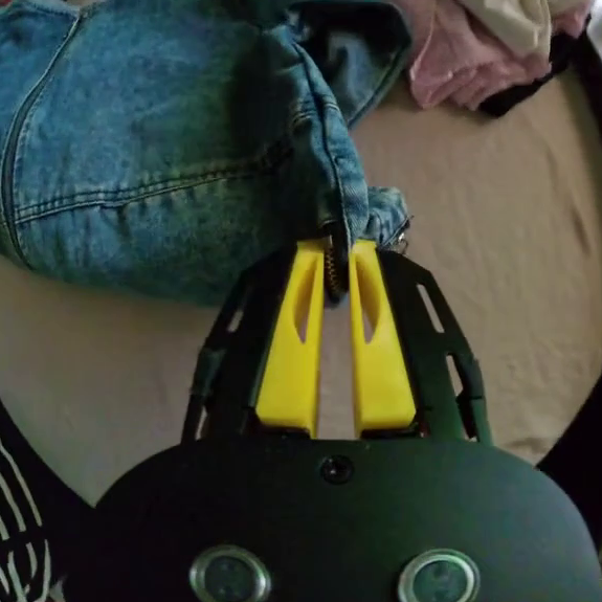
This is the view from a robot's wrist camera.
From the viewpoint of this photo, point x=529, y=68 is 0.170 m away.
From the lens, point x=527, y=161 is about 0.225 m away.
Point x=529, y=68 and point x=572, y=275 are 0.229 m apart.
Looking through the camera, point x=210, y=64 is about 0.227 m away.
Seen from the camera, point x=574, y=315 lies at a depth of 0.238 m.
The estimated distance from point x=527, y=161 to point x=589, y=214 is 0.108 m.
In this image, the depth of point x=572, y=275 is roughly 0.234 m.
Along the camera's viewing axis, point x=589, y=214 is 0.221 m out.
